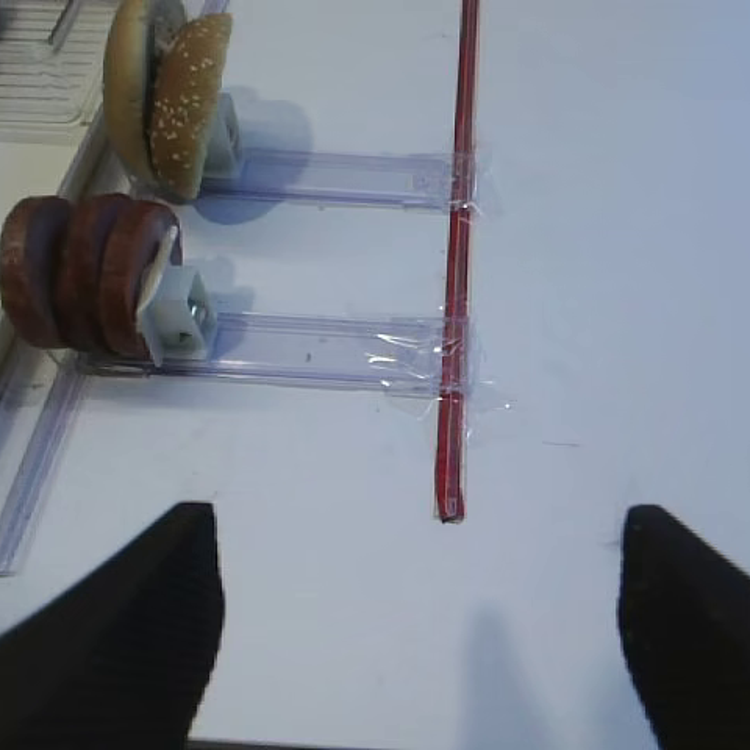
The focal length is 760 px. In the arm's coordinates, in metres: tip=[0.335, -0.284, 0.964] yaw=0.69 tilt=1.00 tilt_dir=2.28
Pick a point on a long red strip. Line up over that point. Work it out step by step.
Long red strip: pixel (450, 467)
Where the gripper would land: (429, 741)
Error right in the image: about 0.010 m
Error up in the image: about 0.100 m
Image right, in the arm's axes = (cos(yaw), sin(yaw)) = (cos(0.69), sin(0.69)) = (0.771, 0.637)
Image up, in the arm's axes = (-sin(yaw), cos(yaw)) = (-0.637, 0.771)
Move = error right * image right + error up * image up = 0.010 * (0.771, 0.637) + 0.100 * (-0.637, 0.771) = (-0.056, 0.083) m
Target = tip + move = (0.335, -0.284) + (-0.056, 0.083) = (0.279, -0.201) m
Distance to move = sqrt((-0.056)^2 + 0.083^2) = 0.100 m
Already lined up (within 0.02 m)? 0.100 >= 0.02, so no
